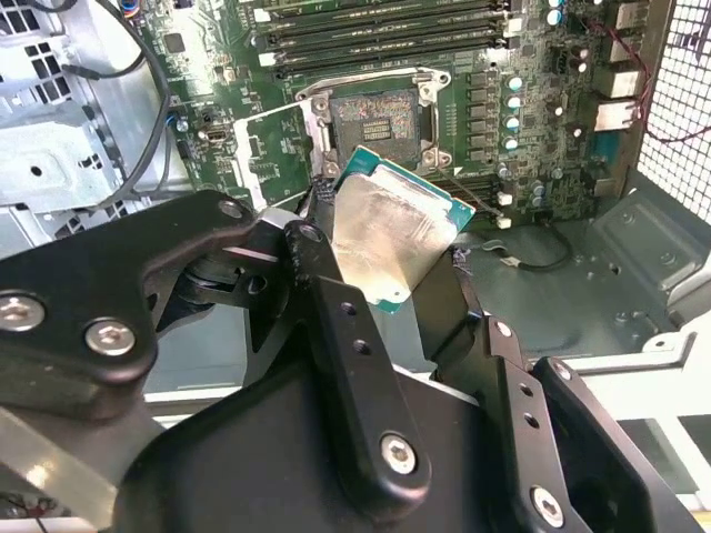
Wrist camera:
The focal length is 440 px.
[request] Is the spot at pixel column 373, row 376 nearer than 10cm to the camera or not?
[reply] Yep
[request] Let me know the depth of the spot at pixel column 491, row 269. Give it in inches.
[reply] Close to 12.5in.
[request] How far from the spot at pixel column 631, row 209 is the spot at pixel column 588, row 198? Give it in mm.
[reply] Around 65mm, point to point.
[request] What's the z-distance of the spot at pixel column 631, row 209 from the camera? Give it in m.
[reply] Maybe 0.270m.
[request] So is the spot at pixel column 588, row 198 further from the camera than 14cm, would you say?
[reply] Yep
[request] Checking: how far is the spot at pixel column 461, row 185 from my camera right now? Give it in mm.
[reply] Roughly 326mm.
